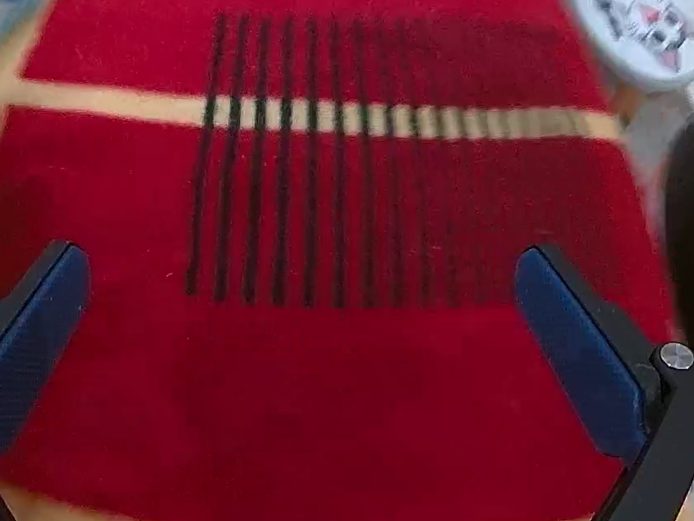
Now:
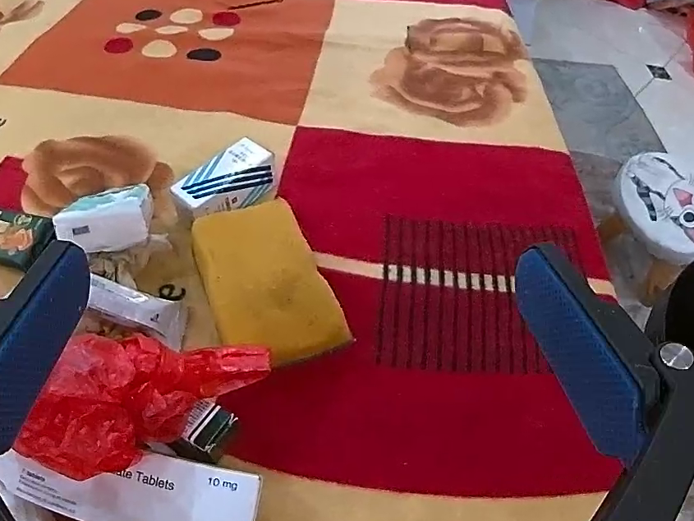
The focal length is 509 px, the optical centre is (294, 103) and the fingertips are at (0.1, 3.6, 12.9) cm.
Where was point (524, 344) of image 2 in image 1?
[465, 251]
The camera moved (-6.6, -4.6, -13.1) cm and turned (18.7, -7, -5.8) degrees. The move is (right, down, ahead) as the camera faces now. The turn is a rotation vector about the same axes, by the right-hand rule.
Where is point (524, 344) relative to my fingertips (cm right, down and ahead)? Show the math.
Match in image 1: (465, 251)
Lens distortion: too large to triangulate
Estimated depth ~ 24.4 cm
Right of the camera ~ 13.0 cm
Down from the camera ~ 13.7 cm
From the fingertips = (right, down, depth) - fingertips = (13.0, 13.7, 24.4) - (0.1, 3.6, 12.9) = (12.9, 10.1, 11.5) cm
Would the fingertips close on that exact spot? no
